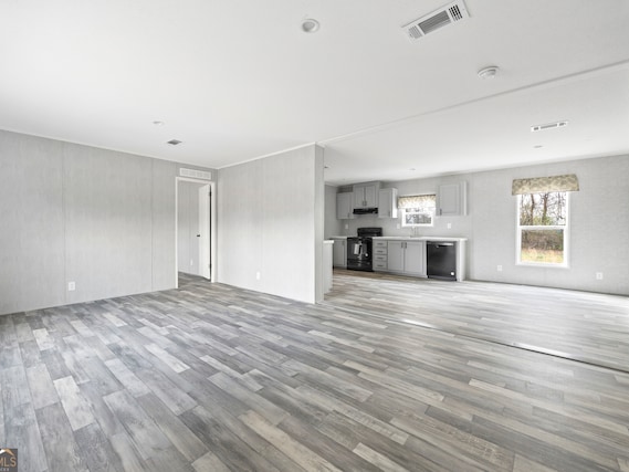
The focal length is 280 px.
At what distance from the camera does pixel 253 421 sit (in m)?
1.69

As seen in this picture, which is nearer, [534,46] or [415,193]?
[534,46]

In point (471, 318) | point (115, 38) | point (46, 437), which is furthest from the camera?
point (471, 318)

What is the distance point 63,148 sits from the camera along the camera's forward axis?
409 cm

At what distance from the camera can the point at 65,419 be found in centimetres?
164

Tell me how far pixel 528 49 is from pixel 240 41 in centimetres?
214

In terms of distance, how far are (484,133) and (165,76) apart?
4019mm

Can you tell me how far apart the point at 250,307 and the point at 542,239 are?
5973 mm

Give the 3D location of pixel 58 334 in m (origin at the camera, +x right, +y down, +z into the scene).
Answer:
(-2.82, 1.08, 2.97)

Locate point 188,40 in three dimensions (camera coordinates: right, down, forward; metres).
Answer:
(-0.91, -1.41, 2.00)

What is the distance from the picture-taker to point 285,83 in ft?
8.59

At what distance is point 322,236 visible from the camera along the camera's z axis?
4567 millimetres

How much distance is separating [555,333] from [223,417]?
3641 mm

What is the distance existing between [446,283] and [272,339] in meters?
4.70

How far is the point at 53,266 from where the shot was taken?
399 cm

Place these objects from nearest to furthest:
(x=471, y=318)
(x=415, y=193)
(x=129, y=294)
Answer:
(x=471, y=318), (x=129, y=294), (x=415, y=193)

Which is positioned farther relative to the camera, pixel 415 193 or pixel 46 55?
pixel 415 193

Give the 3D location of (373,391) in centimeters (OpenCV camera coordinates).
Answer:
(41, 111, 204)

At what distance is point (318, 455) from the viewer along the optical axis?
1.44 meters

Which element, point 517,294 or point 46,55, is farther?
point 517,294

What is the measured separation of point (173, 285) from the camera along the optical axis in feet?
17.6

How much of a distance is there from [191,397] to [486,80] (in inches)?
139

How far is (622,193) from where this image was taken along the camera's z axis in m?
5.26
